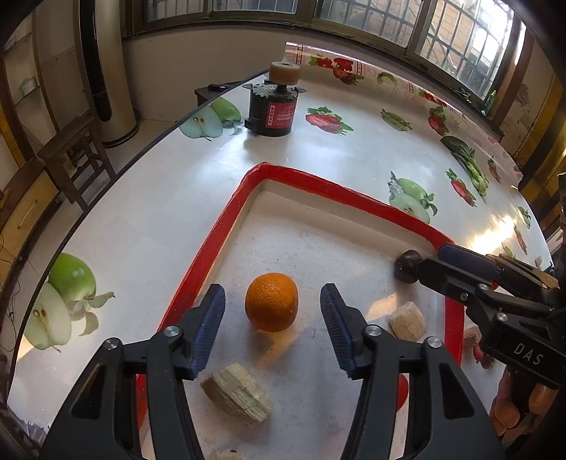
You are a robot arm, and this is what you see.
Need the farther of the point at (164,73) and the point at (295,366) from the camera. Use a full sentence.
=> For the point at (164,73) versus the point at (295,366), the deeper object is the point at (164,73).
Does the point at (239,266) lie beyond 100 millimetres of the camera? Return a boolean.
=> true
i need the depth for the point at (263,151)
Use a full sentence.
=> The point at (263,151) has a depth from the camera of 235 millimetres.
What distance is the point at (200,259) from the camera at? Use a full sentence.
=> The point at (200,259) is at a depth of 124 millimetres.
how far away is the point at (382,241) from the camera in this shot
Use a full sentence.
=> The photo places the point at (382,241) at a depth of 180 millimetres.
What is the distance between the camera and the point at (420,268)? Use a full sentence.
=> From the viewpoint of this photo, the point at (420,268) is 126 millimetres away.
